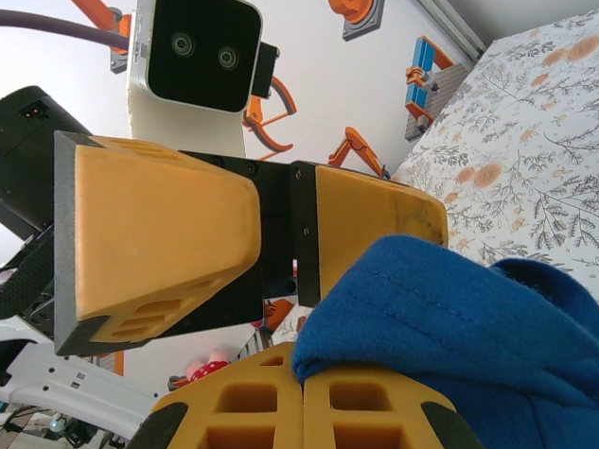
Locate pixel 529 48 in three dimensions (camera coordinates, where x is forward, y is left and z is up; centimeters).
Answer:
(57.7, -36.0, 27.6)

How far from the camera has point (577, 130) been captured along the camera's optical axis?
1.341 feet

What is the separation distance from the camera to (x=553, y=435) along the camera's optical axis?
0.275ft

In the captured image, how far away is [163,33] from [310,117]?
2.012 ft

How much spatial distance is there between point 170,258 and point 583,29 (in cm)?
65.2

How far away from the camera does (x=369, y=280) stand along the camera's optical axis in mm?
79

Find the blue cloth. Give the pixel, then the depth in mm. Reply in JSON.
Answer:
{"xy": [470, 319], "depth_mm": 72}

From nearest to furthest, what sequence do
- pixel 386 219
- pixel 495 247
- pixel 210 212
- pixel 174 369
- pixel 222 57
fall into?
pixel 210 212 → pixel 386 219 → pixel 222 57 → pixel 495 247 → pixel 174 369

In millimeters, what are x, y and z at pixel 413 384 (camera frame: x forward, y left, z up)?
(69, -21, -30)

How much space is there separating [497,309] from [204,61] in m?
0.131

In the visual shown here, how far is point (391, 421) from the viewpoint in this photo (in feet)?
0.193

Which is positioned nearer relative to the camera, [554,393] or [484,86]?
[554,393]

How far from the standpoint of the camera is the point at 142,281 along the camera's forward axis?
0.067m

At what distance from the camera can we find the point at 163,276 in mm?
67

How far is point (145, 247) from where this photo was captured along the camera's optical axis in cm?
6.8

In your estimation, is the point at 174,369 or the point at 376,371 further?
the point at 174,369

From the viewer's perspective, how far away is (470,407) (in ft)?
0.268
